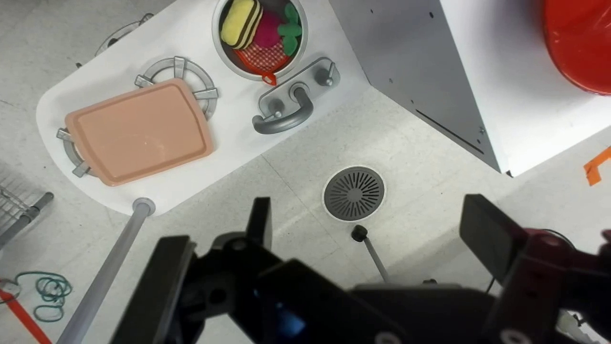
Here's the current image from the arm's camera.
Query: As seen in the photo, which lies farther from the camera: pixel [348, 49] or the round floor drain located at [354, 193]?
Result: The round floor drain located at [354, 193]
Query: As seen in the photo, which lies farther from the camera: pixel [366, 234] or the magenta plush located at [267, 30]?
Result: Pixel [366, 234]
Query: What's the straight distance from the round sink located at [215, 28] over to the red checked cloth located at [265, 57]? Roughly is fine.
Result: 10 cm
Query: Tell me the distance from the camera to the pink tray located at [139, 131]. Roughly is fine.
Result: 62 cm
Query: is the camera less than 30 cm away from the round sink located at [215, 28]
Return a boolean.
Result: False
